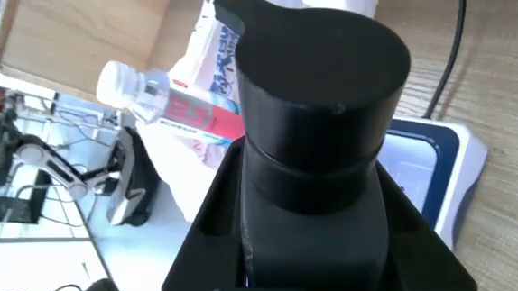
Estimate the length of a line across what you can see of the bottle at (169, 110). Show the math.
Physical size ~ 4.7 cm
Edge pixels: (164, 127), (179, 82)
Size in pixels = sqrt((179 - 164)**2 + (127 - 82)**2) = 47 px
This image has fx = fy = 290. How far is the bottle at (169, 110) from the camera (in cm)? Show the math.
Distance from the camera = focal length * physical size / size in pixels = 290 * 4.7 / 47 = 29.0 cm
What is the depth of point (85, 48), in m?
0.61
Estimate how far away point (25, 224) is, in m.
2.22
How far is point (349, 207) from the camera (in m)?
0.08
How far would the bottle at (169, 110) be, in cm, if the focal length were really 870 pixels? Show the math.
Distance from the camera = focal length * physical size / size in pixels = 870 * 4.7 / 47 = 87.0 cm
